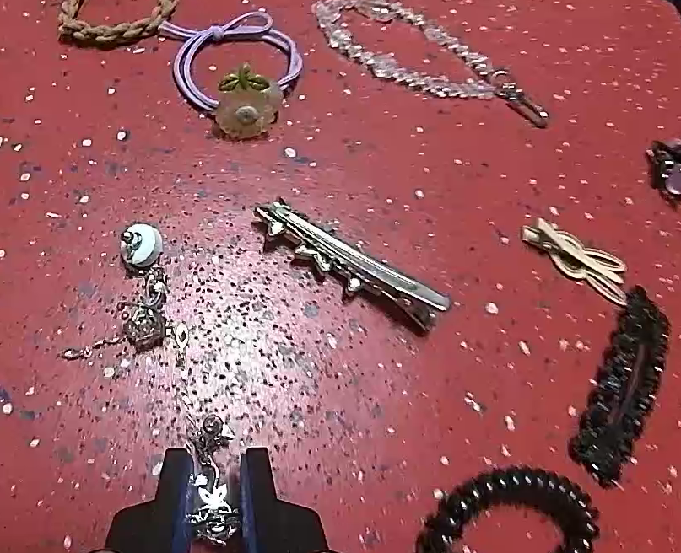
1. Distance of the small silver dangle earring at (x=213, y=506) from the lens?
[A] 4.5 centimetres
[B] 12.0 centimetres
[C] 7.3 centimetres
B
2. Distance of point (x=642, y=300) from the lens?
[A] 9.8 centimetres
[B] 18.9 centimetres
B
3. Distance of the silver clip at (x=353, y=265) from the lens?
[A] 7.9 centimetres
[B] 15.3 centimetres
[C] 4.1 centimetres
B
